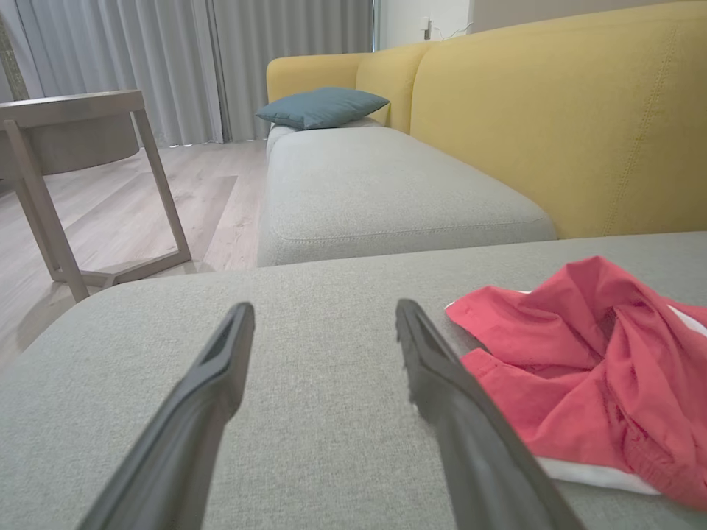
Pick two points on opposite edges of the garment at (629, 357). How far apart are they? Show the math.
Physical size ≈ 12.1 cm
Opposite edges: (601, 485), (645, 285)
Size in the image = sqrt((645 - 601)^2 + (485 - 285)^2) = 205 px
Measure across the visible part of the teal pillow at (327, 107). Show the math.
Physical size ≈ 61.7 cm
Opposite edges: (259, 117), (385, 99)
Size in the image = sqrt((385 - 259)^2 + (117 - 99)^2) = 127 px
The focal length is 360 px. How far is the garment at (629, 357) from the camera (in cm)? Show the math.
Depth = focal length * physical size / size in the image = 360 * 12.1 / 205 = 21.2 cm
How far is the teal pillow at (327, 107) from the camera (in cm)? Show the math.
Depth = focal length * physical size / size in the image = 360 * 61.7 / 127 = 174.9 cm
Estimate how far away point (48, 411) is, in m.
0.274
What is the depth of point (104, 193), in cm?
217.0
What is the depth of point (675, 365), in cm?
19.6
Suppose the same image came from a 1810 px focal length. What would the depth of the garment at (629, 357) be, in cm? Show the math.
Depth = focal length * physical size / size in the image = 1810 * 12.1 / 205 = 106.8 cm
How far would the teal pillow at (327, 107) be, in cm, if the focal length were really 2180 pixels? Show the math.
Depth = focal length * physical size / size in the image = 2180 * 61.7 / 127 = 1059.1 cm
